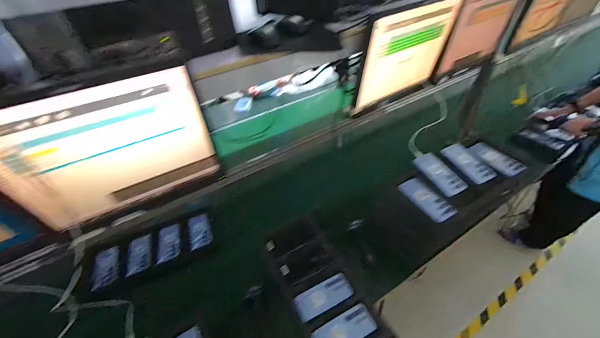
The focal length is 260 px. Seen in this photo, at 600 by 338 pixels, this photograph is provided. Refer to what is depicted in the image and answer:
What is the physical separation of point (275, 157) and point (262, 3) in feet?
2.425

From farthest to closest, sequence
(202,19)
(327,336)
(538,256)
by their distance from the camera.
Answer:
1. (538,256)
2. (327,336)
3. (202,19)

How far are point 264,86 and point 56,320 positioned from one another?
1630 millimetres

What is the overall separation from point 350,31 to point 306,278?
726mm

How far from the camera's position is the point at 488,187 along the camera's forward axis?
0.837 m

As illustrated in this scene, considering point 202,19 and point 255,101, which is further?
point 255,101

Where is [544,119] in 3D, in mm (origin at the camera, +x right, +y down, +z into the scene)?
(1302, -260, 1361)

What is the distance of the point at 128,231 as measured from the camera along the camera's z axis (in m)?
1.039

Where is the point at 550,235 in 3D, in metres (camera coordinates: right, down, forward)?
(1.473, 0.391, 1.508)

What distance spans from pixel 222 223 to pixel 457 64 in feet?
3.657

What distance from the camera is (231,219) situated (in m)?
1.094

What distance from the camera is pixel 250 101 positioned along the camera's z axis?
6.191 ft

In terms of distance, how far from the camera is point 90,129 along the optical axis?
48.8cm

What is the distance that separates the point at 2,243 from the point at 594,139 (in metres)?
2.050

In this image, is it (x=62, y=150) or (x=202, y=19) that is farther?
(x=202, y=19)

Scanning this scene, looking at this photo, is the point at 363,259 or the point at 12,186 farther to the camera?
the point at 363,259

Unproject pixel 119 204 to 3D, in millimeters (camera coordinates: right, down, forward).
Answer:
(-398, 79, 567)

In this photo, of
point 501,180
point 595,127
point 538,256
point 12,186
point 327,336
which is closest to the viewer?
point 12,186

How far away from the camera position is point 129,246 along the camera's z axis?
101.2cm

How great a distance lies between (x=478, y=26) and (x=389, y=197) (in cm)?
65.2

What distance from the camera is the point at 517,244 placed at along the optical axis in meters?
1.652

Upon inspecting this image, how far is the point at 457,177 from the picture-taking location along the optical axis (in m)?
0.850

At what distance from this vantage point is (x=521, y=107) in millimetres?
1197
